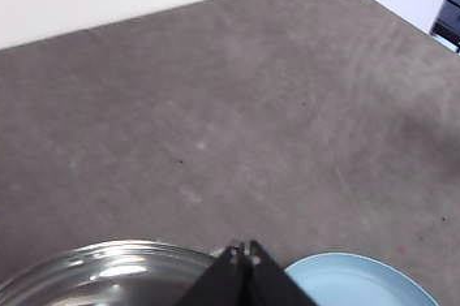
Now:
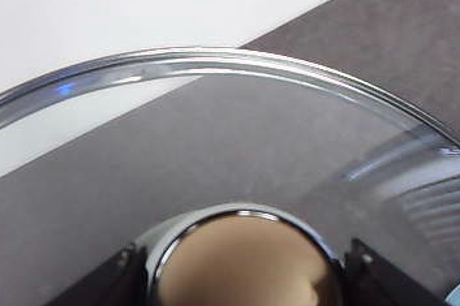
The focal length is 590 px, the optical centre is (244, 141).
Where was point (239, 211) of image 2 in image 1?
moved
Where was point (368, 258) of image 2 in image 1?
on the gripper
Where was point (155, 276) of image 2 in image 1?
moved
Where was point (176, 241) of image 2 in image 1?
moved
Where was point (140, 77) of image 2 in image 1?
moved
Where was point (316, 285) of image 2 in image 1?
moved
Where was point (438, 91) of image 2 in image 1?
[275, 100]
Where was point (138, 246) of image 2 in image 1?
on the gripper
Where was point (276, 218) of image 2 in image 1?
moved
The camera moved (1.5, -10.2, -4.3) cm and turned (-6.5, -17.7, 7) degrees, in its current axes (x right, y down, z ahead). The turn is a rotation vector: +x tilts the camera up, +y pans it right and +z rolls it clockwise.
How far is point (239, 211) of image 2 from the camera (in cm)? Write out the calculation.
In image 1: it moved, so can't triangulate
Depth: about 11.7 cm
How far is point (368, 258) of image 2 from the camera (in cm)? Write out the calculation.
In image 1: it moves with the camera, so can't triangulate
Depth: about 11.8 cm
